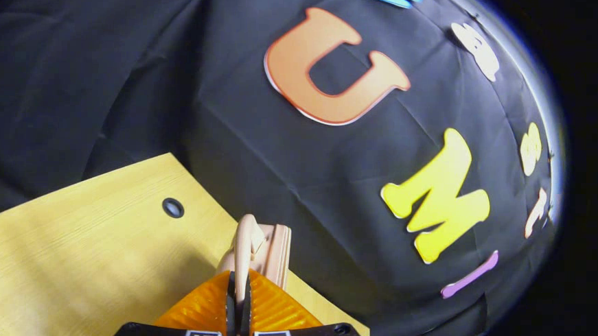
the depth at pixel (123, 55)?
The camera is 12.6 inches from pixel (123, 55).
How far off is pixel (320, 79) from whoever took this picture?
About 17.6 inches.
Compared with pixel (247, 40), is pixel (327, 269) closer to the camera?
no
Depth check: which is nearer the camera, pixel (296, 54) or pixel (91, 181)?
Should be pixel (91, 181).
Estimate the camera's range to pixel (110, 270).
It's 7.2 inches away.
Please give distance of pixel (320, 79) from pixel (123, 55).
I get 18.4 inches.
